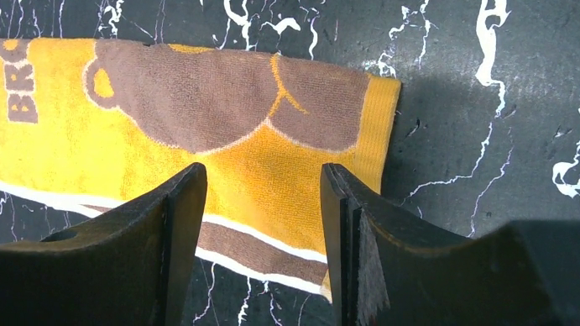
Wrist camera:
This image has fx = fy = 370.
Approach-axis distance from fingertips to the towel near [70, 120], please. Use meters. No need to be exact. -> About 0.10 m.
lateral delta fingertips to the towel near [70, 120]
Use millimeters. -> 147 mm left.
